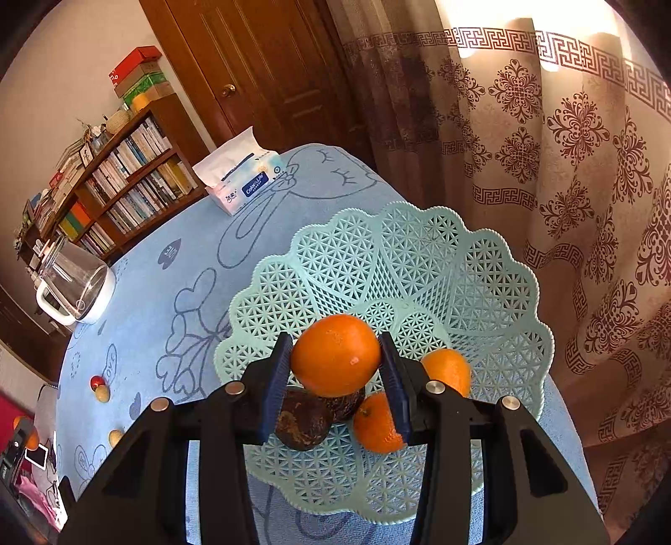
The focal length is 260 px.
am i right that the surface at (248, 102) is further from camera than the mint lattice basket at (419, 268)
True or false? True
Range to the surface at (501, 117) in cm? 38.7cm or so.
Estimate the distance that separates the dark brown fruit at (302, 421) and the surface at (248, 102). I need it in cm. My estimate is 134.1cm.
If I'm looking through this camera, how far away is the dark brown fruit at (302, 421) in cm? That's 13.1cm.
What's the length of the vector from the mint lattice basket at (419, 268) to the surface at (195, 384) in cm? My estimate is 24.0cm.
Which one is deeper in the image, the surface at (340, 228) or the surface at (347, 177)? The more distant is the surface at (347, 177).
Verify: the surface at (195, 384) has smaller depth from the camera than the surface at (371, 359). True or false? False
